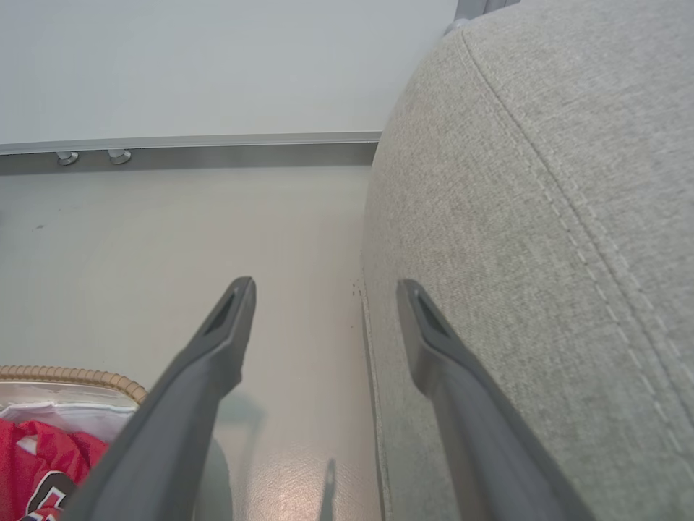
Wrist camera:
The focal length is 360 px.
Operator: What distance is the wall skirting near (176,141) from the camera at? Round it.
Robot: Around 55 cm.
Operator: Please identify which of the point at (592,249) and the point at (303,322) is nearest the camera.
Robot: The nearer one is the point at (592,249).
Operator: Identify the one closer to the camera: the point at (172,66) or the point at (532,245).
Robot: It's the point at (532,245).
Operator: Estimate depth: the point at (173,140). Round it.
Robot: It's about 55 cm away.
Operator: Which is farther from the spot the photo was taken from, the seat near (573,218) or the point at (424,60)?
Robot: The point at (424,60), by depth.
